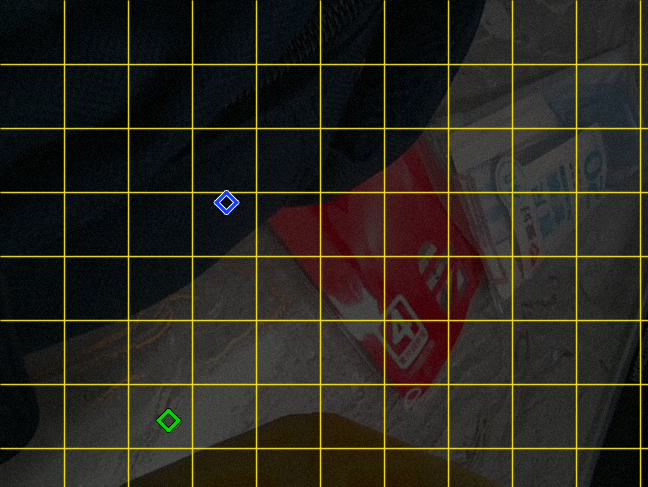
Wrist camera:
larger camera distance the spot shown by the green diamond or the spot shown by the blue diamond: the spot shown by the green diamond
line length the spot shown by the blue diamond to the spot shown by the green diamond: 0.074 m
